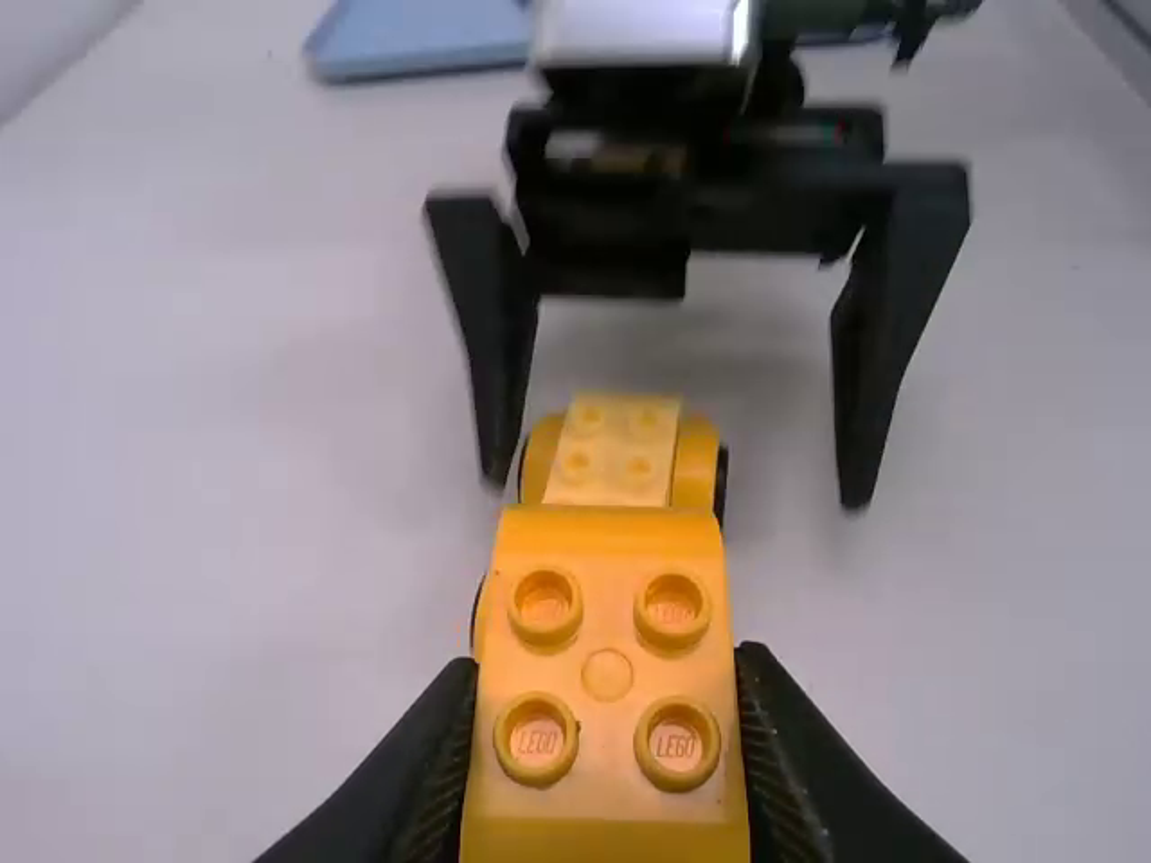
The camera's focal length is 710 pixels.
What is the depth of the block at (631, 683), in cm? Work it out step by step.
Actual span ≈ 3.1 cm
Edge pixels: (479, 683), (734, 683)
Span in the image = 734 - 479 = 255 px
Distance from the camera = focal length × actual span / span in the image = 710 × 3.1 / 255 = 8.6 cm
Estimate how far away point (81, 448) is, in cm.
26.7
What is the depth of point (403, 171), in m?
0.37
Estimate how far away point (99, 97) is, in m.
0.47
